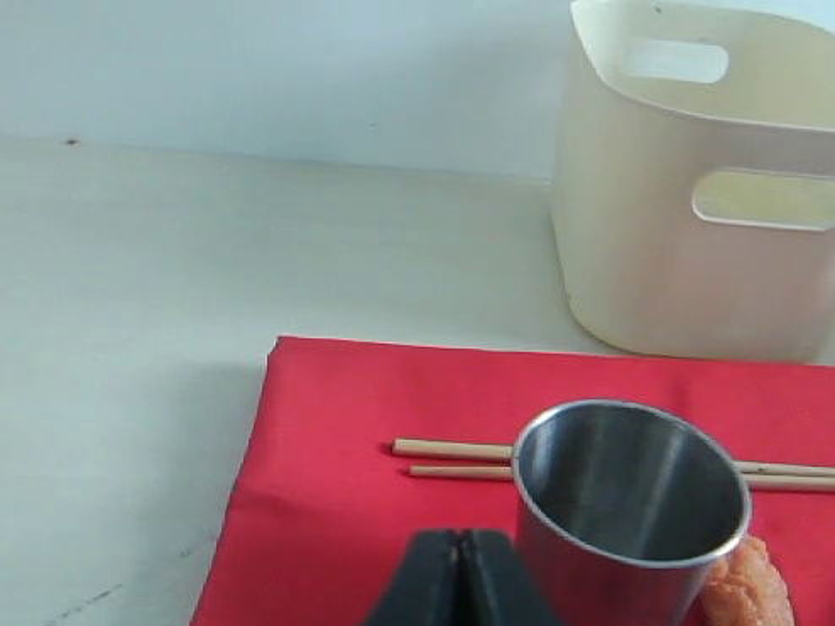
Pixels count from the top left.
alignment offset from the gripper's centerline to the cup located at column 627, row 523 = right 6.4 cm, down 9.6 cm
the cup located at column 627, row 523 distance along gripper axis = 17.7 cm
